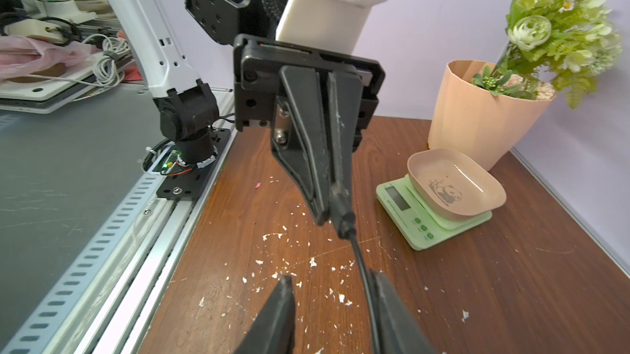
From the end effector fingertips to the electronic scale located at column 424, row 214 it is 0.354 metres.
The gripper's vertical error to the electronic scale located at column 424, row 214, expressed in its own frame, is 0.174 metres down.
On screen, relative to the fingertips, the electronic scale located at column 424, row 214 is higher.
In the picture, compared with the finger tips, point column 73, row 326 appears lower.
